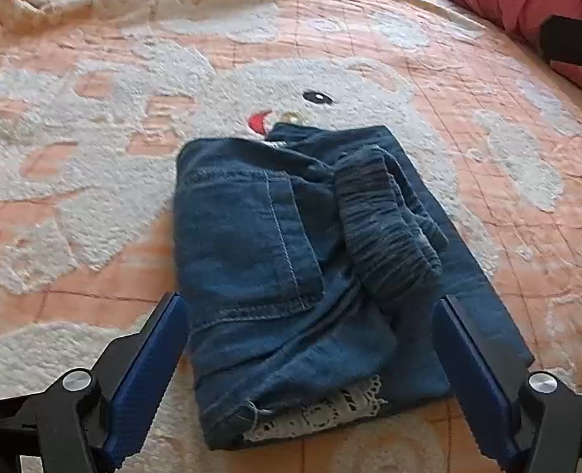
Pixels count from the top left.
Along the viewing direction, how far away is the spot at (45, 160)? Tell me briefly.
29.0cm or so.

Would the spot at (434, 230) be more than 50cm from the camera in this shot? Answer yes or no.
no

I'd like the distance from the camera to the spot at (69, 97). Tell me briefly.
It's 35.0cm away.

